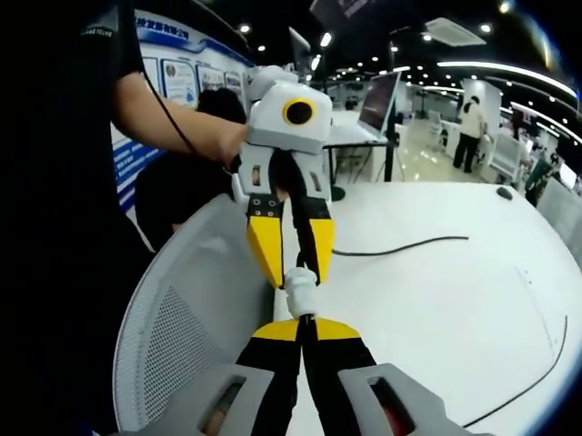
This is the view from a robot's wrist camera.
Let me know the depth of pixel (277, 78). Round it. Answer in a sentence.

Looking through the camera, pixel (277, 78) is about 6 inches away.

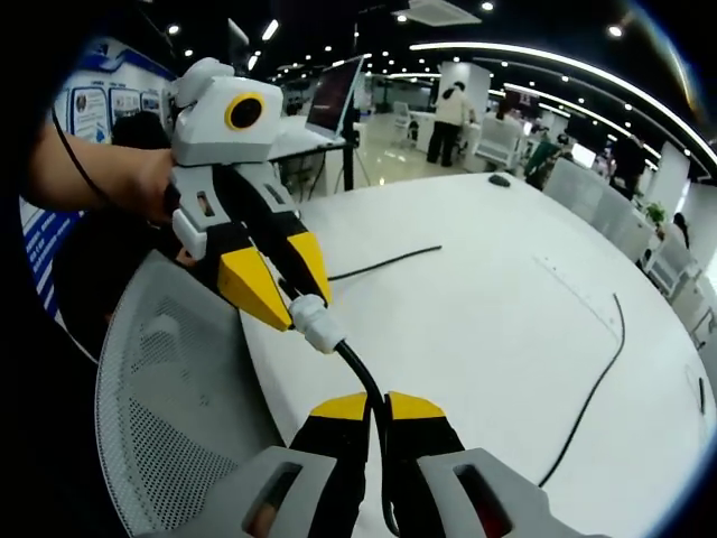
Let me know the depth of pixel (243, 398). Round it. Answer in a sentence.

Looking through the camera, pixel (243, 398) is about 9 inches away.

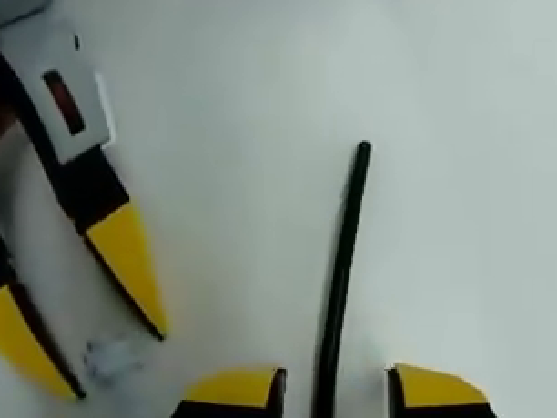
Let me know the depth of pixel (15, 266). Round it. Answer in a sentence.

Looking through the camera, pixel (15, 266) is about 6 inches away.

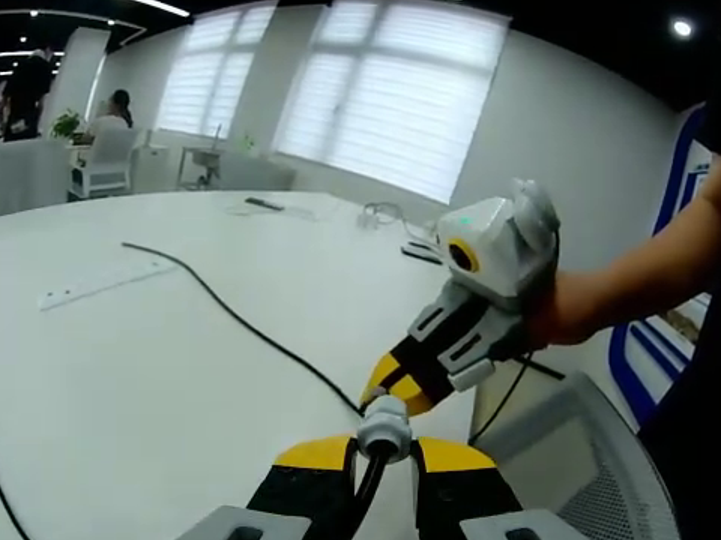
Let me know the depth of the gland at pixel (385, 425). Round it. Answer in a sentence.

Looking through the camera, the gland at pixel (385, 425) is about 5 inches away.

